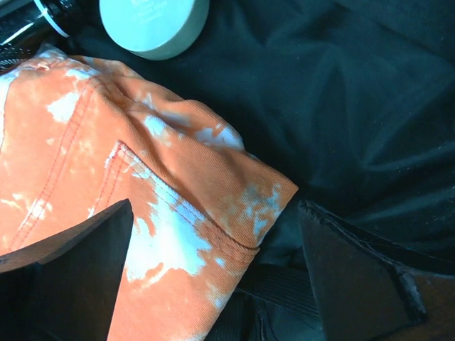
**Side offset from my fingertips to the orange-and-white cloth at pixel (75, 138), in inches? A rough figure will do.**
4in left

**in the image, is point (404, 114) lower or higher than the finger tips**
higher

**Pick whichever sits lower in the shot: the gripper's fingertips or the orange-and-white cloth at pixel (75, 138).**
the gripper's fingertips

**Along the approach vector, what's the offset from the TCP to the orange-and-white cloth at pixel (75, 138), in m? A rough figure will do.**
0.06m

